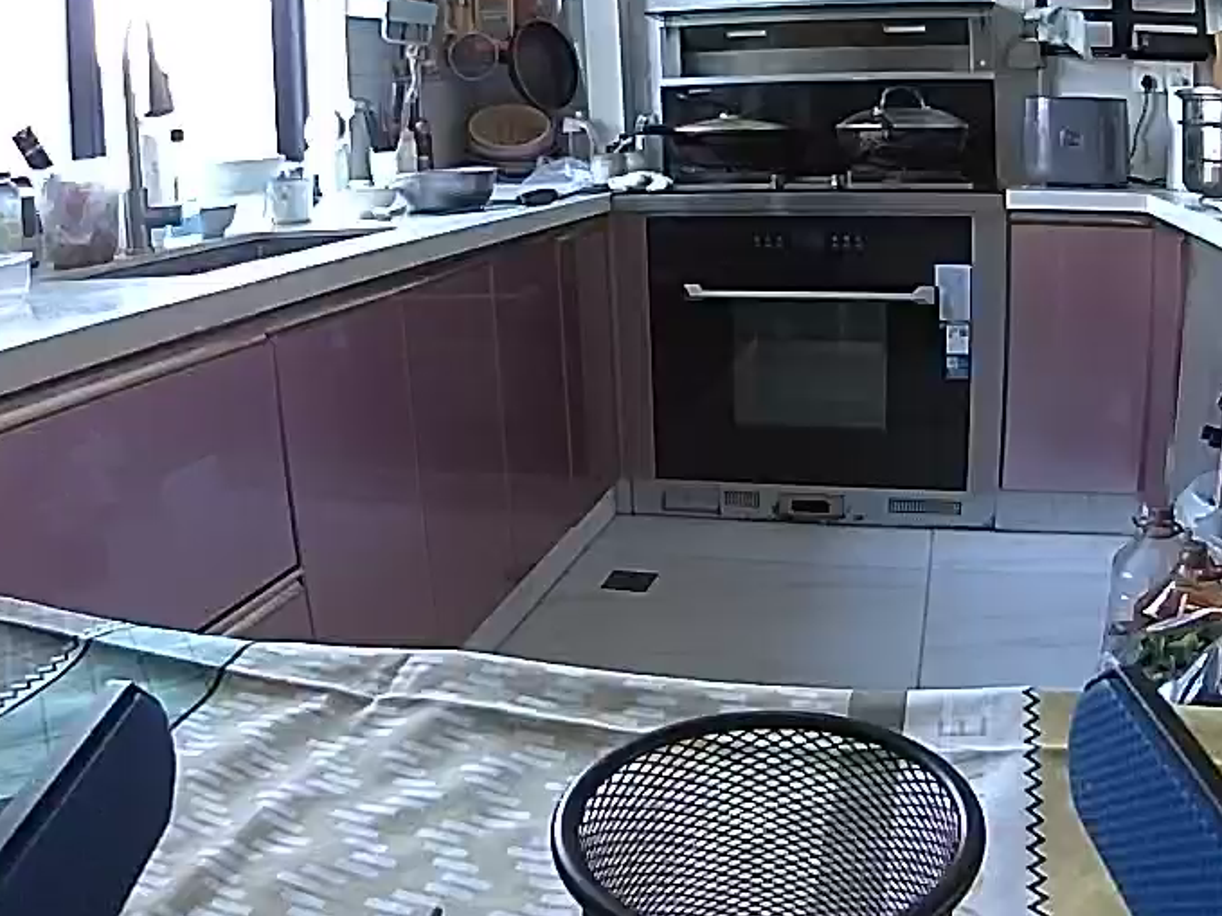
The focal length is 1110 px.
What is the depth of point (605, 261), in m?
2.591
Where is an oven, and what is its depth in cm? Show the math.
Location: (823, 335)
Edge pixels: (650, 346), (1001, 363)
Apparent span = √((1001 − 650)² + (363 − 346)²) = 351 px
True span ≈ 81.8 cm
Distance from the camera = focal length × true span ÷ apparent span = 1110 × 81.8 ÷ 351 = 258.7 cm
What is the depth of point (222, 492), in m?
1.218
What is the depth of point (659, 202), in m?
2.524
